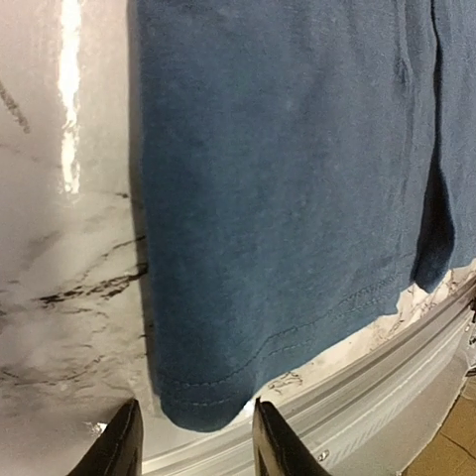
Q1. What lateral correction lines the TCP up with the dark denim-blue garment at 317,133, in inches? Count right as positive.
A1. 1.4

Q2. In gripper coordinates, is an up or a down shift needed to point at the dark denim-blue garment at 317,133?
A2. up

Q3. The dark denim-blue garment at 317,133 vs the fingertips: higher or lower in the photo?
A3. Higher

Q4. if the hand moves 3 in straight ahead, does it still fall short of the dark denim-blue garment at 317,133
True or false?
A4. False

